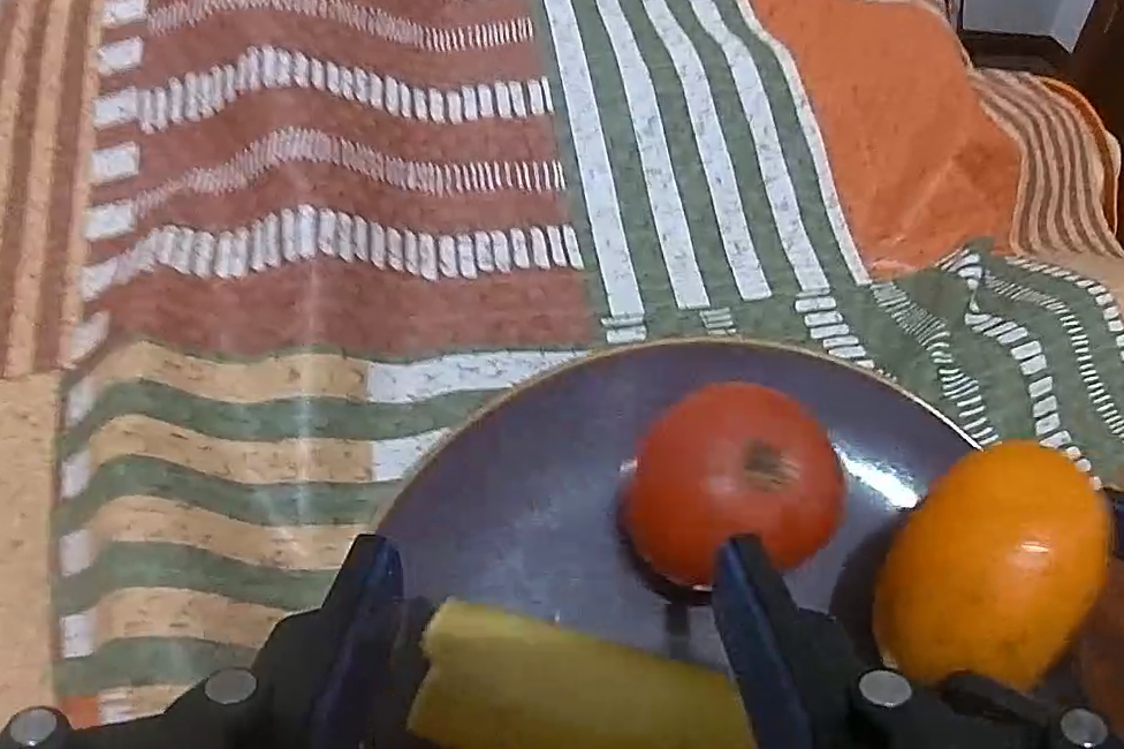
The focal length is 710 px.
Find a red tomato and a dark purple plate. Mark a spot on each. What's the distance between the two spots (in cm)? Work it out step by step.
Red tomato: pixel (734, 481), depth: about 13.6 cm
Dark purple plate: pixel (515, 481), depth: about 17.4 cm
Difference across the image: about 4.6 cm
Depth difference = 17.4 - 13.6 = 3.8 cm
Straight-line distance = sqrt(difference across the image^2 + depth difference^2) = sqrt(4.6^2 + 3.8^2) = 6.0 cm
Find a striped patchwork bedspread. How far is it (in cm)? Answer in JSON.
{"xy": [331, 146], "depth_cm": 22.1}
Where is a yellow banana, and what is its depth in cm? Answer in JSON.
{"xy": [595, 717], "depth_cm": 12.5}
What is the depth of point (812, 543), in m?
0.136
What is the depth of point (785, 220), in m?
0.261
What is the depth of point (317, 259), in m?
0.205
